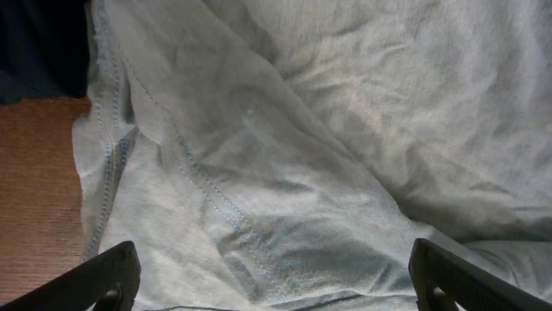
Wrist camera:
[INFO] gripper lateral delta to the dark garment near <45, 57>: 8.4 cm to the left.
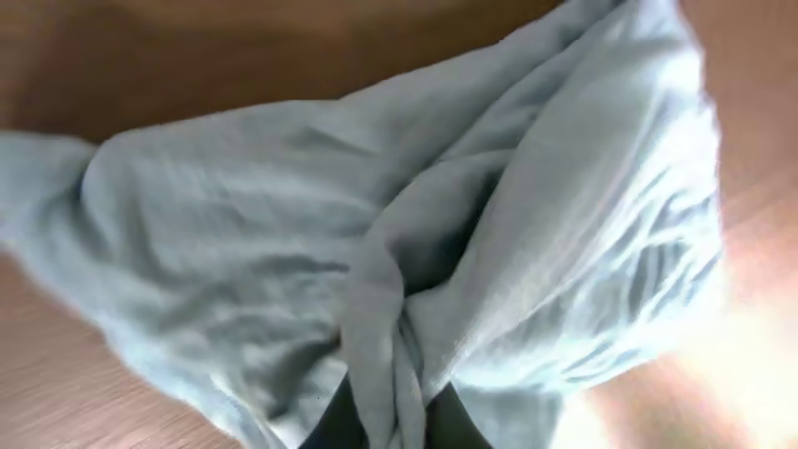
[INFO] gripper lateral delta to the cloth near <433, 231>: 1.1 cm to the right.
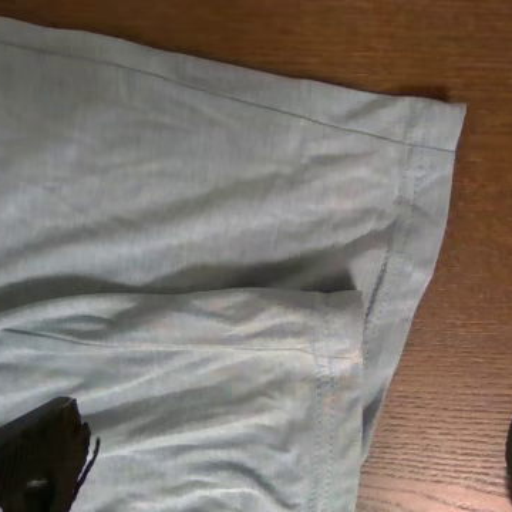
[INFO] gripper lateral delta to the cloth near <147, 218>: 6.7 cm to the left.
